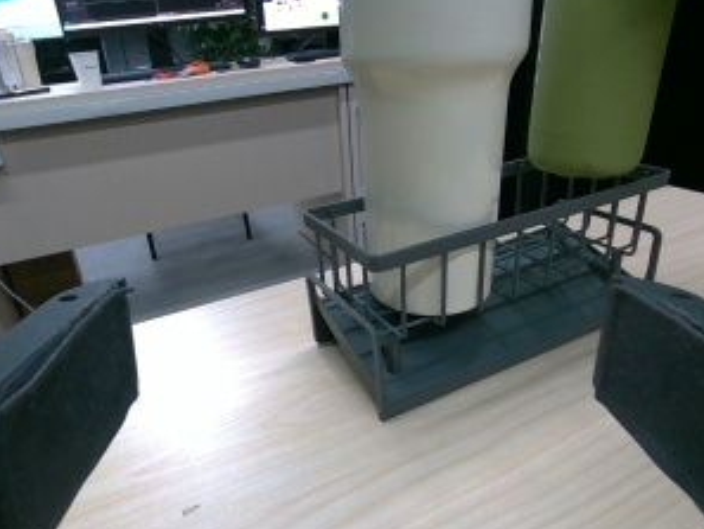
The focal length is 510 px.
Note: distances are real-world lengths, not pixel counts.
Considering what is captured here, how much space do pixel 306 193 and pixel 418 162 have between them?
1.45 meters

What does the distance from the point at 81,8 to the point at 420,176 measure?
169.9cm

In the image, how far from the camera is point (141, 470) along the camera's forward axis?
0.27 m

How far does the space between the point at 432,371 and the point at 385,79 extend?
0.17 metres

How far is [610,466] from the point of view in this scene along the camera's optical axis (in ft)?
0.85

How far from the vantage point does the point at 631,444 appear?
271 millimetres

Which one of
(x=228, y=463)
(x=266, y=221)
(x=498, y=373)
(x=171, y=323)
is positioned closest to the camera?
(x=228, y=463)

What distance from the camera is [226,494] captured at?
25.5cm

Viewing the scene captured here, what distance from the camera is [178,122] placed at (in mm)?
1396

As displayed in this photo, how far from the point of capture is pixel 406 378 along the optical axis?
0.997 ft

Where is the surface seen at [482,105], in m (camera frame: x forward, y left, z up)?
(0.257, -0.064, 0.079)

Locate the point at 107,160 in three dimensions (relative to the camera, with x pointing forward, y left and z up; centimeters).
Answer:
(135.1, 66.5, 28.4)

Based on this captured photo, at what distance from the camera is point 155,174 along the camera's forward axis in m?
1.43

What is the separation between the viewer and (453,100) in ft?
0.82

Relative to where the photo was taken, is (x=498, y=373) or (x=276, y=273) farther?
(x=276, y=273)

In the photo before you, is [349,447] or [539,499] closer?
[539,499]

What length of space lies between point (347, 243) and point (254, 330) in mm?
151

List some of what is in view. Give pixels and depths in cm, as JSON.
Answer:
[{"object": "basket", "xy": [463, 366], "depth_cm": 31.4}]
